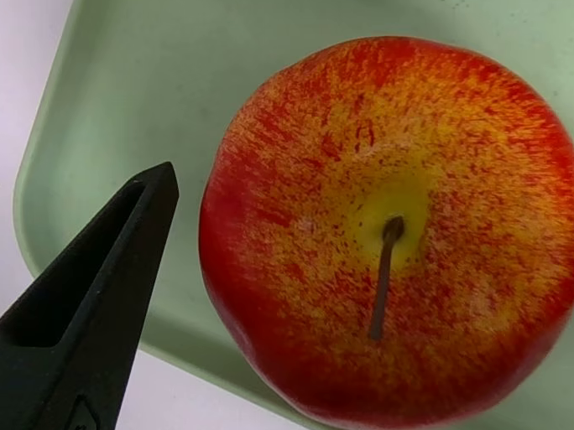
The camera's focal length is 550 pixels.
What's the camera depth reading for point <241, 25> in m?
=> 0.162
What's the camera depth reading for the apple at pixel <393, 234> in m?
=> 0.092
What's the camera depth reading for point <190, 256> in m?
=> 0.173
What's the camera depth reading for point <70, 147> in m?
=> 0.178
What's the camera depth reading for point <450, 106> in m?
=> 0.091
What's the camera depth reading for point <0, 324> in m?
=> 0.084
